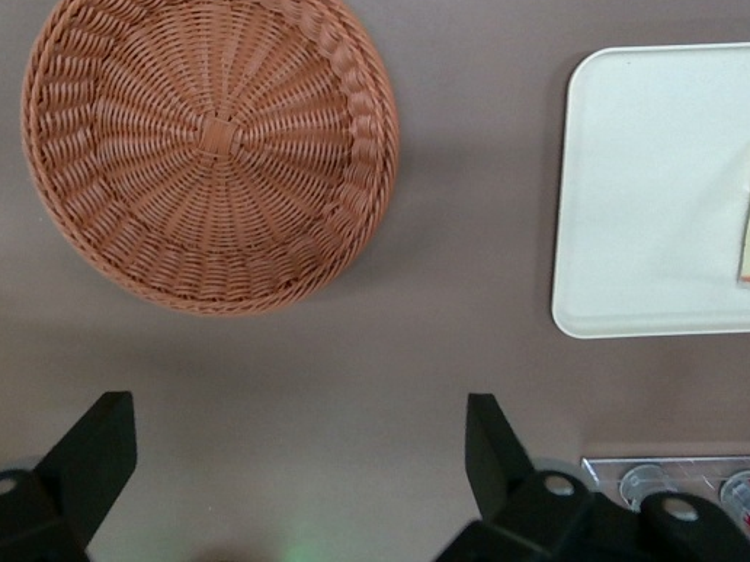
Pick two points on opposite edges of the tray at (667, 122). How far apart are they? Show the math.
True size ≈ 26.6 cm
Edge pixels: (680, 47), (680, 333)
Size in the image = 333 − 47 = 286 px
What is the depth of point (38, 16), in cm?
46.0
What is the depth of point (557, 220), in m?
0.509
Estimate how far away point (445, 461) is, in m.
0.591
